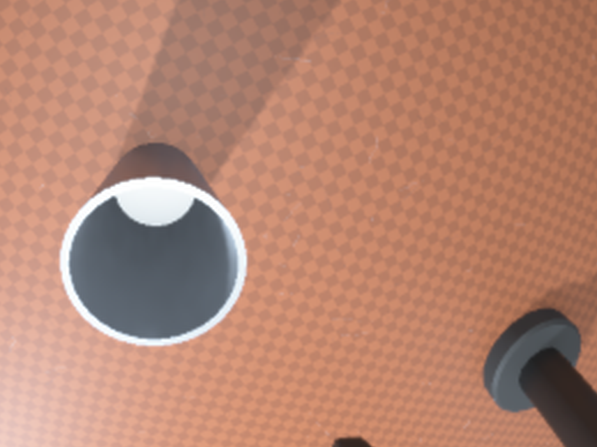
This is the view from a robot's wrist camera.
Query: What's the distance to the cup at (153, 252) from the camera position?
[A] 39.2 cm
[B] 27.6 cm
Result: B
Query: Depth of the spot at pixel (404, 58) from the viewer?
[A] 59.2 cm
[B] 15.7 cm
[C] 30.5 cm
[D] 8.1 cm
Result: C
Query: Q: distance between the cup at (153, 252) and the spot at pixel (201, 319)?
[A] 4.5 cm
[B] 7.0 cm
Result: B
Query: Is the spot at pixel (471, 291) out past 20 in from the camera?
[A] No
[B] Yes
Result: A
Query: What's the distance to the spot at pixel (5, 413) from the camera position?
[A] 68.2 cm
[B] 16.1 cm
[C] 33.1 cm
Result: C
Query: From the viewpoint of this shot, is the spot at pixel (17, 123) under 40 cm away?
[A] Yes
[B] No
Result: A
